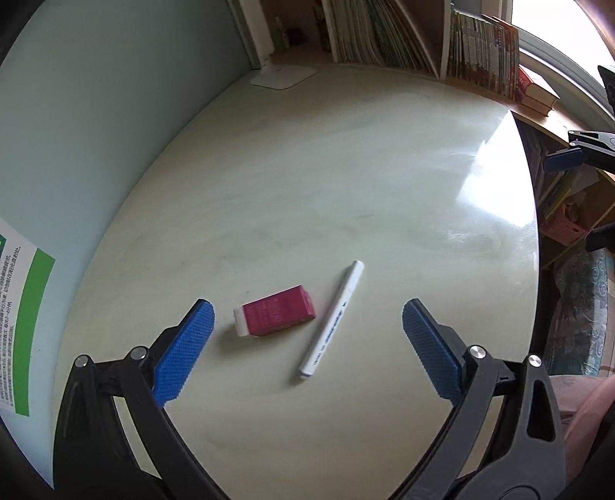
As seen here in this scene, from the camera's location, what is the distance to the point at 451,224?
220 millimetres

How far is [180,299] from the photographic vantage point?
234 millimetres

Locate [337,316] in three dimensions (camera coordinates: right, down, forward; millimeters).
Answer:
(25, 64, 195)

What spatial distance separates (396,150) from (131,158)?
48.5 cm

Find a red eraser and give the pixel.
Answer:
[275, 315]

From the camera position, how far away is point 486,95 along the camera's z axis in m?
0.349

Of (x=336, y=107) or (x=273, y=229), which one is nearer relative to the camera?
(x=273, y=229)

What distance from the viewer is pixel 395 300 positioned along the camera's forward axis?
0.197 meters

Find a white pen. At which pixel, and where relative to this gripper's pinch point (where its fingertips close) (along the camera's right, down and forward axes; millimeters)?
(332,318), offset (21, 31, 64)

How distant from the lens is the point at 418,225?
22.7 cm

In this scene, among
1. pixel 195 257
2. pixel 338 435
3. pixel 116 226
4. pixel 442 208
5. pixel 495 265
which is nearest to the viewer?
pixel 338 435

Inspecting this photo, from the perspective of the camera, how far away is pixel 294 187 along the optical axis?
0.278 m

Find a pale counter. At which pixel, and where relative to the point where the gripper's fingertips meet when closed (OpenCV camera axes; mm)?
[384, 184], offset (89, -100, 128)

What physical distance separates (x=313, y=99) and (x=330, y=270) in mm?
327

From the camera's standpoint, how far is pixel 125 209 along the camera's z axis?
13.37 inches

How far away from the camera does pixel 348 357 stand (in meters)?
0.181

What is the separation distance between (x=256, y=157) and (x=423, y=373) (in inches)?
12.98

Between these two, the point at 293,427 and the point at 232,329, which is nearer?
the point at 293,427

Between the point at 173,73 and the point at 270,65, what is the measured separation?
23.3 centimetres

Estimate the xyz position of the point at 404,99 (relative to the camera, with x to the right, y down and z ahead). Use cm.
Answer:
(17.3, -25.4, 34.1)
